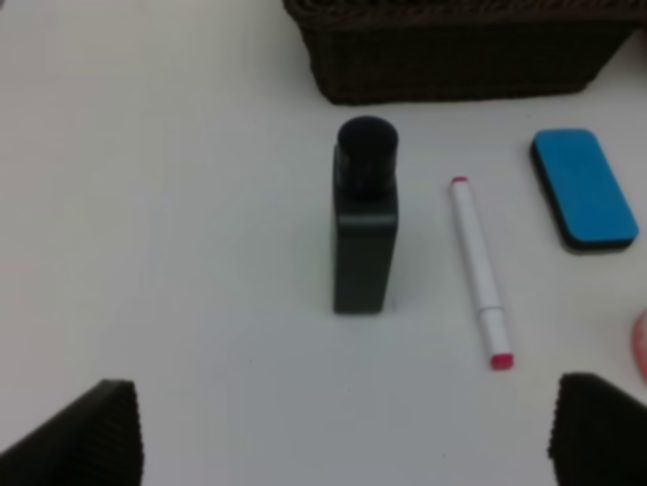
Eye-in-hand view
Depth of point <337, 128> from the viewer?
About 20.4 inches.
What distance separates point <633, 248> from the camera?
About 17.8 inches.
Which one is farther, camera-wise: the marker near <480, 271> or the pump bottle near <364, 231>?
The marker.
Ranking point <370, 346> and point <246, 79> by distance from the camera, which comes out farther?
Point <246, 79>.
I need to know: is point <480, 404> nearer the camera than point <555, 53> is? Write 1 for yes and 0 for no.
1
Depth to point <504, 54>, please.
About 19.1 inches.
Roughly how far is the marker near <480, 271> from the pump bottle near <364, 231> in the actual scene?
About 4.9 inches.
